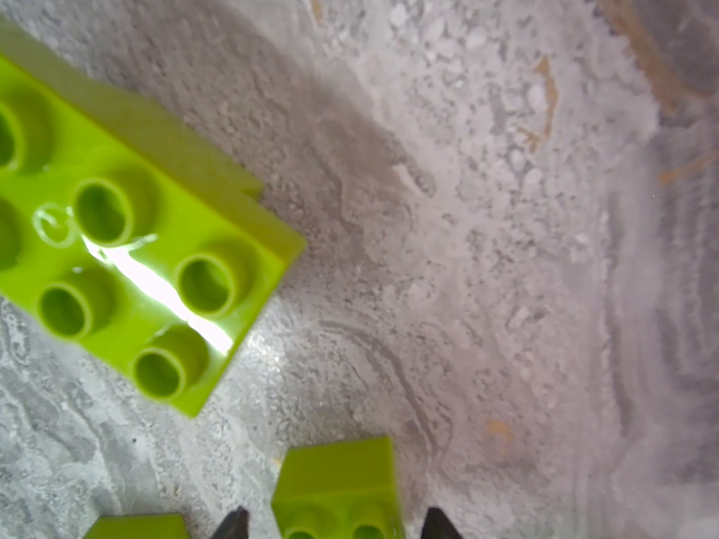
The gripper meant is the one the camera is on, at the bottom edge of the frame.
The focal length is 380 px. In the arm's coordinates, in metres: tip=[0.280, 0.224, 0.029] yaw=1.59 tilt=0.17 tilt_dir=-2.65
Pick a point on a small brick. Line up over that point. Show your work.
Small brick: at (340, 523)
Going straight down, the gripper lands at: (331, 532)
Offset right in the picture ≈ 0.003 m
Offset up in the picture ≈ 0.003 m
Picture right, in the arm's axes = (cos(yaw), sin(yaw)) = (cos(1.59), sin(1.59)) = (-0.019, 1.000)
Picture up, in the arm's axes = (-sin(yaw), cos(yaw)) = (-1.000, -0.019)
Move = offset right * picture right + offset up * picture up = 0.003 * (-0.019, 1.000) + 0.003 * (-1.000, -0.019) = (-0.003, 0.003) m
Target = tip + move = (0.280, 0.224) + (-0.003, 0.003) = (0.277, 0.227) m
Length of the move = sqrt((-0.003)^2 + 0.003^2) = 0.004 m
Lined up to begin with (within 0.02 m)? 0.004 < 0.02, so yes
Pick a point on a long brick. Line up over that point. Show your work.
Long brick: at (53, 205)
Going straight down, the gripper lands at: (331, 532)
Offset right in the picture ≈ -0.039 m
Offset up in the picture ≈ 0.075 m
Picture right, in the arm's axes = (cos(yaw), sin(yaw)) = (cos(1.59), sin(1.59)) = (-0.019, 1.000)
Picture up, in the arm's axes = (-sin(yaw), cos(yaw)) = (-1.000, -0.019)
Move = offset right * picture right + offset up * picture up = -0.039 * (-0.019, 1.000) + 0.075 * (-1.000, -0.019) = (-0.074, -0.040) m
Target = tip + move = (0.280, 0.224) + (-0.074, -0.040) = (0.206, 0.184) m
Length of the move = sqrt((-0.074)^2 + (-0.040)^2) = 0.084 m
Lined up to begin with (within 0.02 m)? 0.084 >= 0.02, so no
